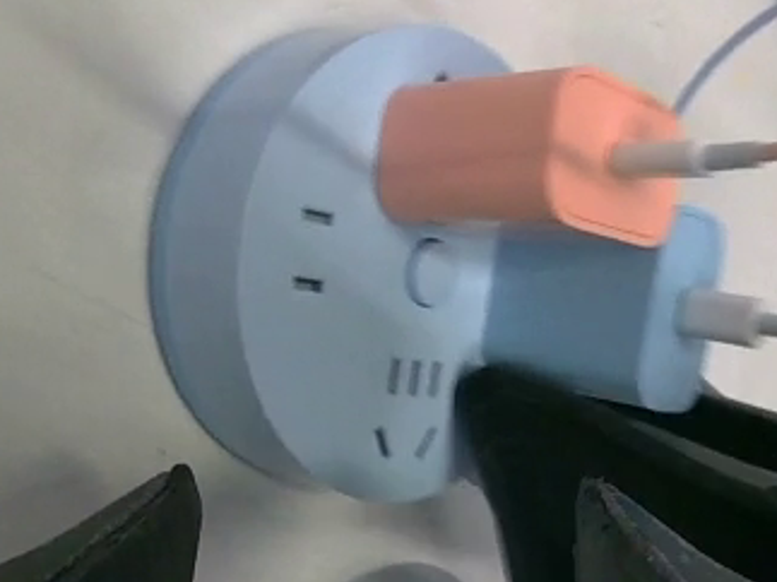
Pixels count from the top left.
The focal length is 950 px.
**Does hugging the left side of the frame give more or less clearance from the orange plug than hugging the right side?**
more

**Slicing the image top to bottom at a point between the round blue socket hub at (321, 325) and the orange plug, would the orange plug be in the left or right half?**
right

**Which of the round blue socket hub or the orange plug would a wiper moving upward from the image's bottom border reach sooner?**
the round blue socket hub

